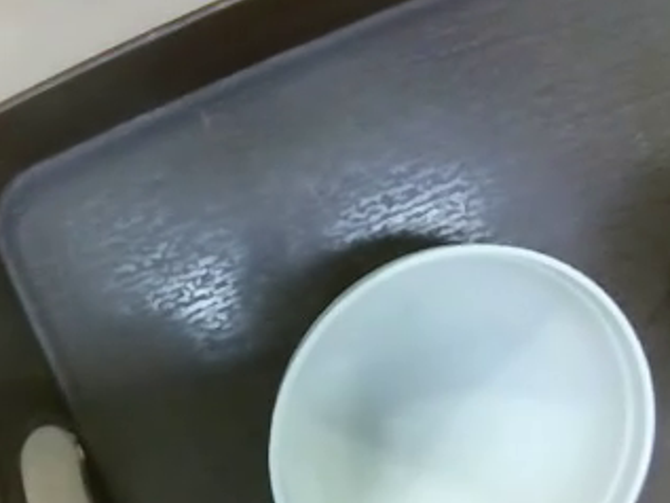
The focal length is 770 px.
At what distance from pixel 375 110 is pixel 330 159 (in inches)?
0.91

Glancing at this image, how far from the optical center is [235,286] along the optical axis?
0.250 metres

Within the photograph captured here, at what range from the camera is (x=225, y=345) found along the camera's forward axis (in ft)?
0.823

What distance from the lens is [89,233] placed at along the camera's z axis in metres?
0.240

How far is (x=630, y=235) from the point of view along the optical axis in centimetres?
28.1

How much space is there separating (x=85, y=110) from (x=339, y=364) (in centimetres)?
11.2

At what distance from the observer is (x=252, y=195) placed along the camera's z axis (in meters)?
0.250

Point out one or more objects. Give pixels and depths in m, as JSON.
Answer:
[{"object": "small white bowl", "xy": [453, 419], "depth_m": 0.244}]

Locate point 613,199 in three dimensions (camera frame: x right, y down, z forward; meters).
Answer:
(0.107, -0.020, 0.280)

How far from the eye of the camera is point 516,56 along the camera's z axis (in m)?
0.270

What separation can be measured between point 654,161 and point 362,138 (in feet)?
0.386

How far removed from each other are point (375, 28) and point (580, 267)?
0.372 ft

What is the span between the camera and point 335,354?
0.234 m

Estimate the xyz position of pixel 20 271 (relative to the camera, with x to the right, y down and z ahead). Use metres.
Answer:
(-0.102, 0.006, 0.235)

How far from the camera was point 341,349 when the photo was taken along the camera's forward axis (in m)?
0.234
